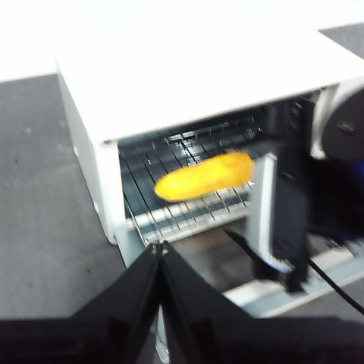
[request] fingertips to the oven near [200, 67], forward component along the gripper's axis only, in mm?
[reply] 319 mm
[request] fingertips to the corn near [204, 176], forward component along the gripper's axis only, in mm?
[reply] 292 mm
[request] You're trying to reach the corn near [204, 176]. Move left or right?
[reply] right
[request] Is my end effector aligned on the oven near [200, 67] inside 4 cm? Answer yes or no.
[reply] no
